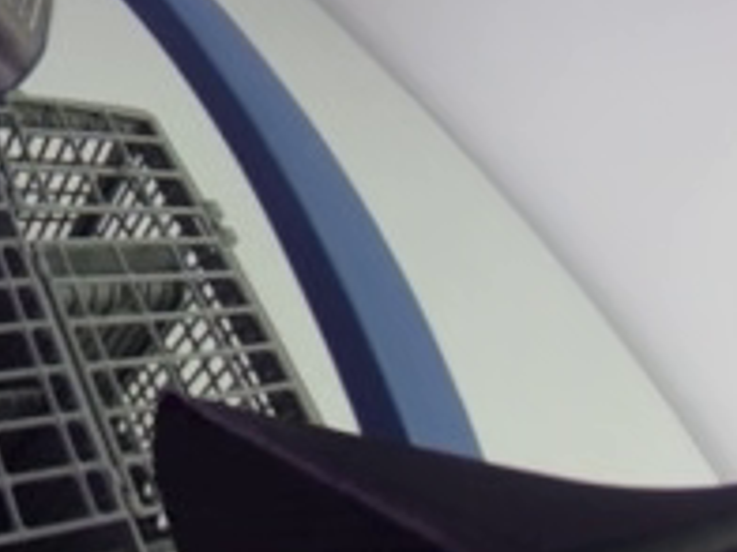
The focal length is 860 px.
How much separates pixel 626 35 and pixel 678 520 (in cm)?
65.3

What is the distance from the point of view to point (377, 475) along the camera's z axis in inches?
3.13

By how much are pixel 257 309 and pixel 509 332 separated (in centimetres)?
35.3

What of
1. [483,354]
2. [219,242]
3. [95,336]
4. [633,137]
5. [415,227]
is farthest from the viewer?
[633,137]

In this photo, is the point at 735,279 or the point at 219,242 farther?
the point at 735,279

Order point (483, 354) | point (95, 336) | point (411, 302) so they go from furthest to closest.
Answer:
point (483, 354), point (95, 336), point (411, 302)

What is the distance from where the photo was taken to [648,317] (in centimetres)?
69.4

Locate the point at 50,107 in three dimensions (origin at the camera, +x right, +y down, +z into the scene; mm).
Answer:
(-108, -59, 276)

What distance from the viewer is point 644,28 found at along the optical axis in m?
0.646

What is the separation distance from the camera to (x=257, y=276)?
477mm

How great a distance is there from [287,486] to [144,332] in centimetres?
17.1

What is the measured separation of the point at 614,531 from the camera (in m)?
0.063

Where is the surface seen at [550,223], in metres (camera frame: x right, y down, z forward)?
(0.160, -0.041, 0.729)

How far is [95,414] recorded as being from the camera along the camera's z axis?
207 millimetres

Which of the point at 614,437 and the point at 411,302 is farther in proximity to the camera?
the point at 614,437

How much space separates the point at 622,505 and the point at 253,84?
11.6 centimetres

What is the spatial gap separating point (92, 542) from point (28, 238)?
94mm

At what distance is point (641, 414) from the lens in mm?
636

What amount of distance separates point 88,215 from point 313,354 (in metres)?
0.212

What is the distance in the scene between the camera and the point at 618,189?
0.690 meters

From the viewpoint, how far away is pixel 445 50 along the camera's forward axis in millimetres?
749

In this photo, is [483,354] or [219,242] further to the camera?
[483,354]

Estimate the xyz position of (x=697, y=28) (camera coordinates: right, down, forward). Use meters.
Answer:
(0.274, -0.175, 0.622)
